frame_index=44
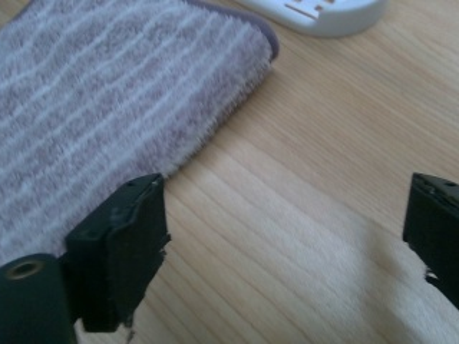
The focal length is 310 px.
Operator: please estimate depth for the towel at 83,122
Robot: 15.2 centimeters.
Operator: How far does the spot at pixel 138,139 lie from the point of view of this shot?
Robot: 14.1 centimeters.
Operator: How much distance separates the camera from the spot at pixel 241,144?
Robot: 14.5 centimeters.
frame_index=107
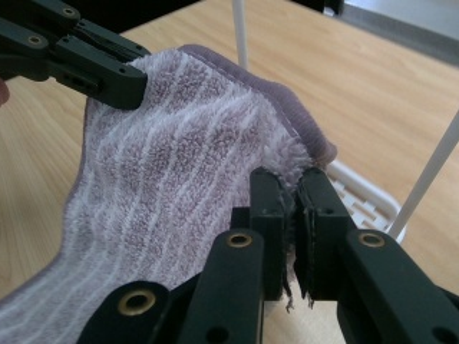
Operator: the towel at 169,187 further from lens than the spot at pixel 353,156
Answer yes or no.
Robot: No.
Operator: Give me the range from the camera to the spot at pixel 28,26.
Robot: 17.3 centimeters.
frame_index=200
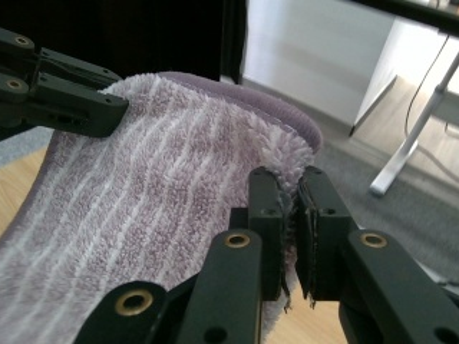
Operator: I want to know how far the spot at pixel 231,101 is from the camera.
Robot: 15.4 centimeters.
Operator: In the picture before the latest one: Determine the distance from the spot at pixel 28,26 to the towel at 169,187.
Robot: 11.4 centimeters.
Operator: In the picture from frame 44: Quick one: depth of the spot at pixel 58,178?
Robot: 14.2 centimeters.
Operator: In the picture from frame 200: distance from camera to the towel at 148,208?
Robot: 16.2 centimeters.
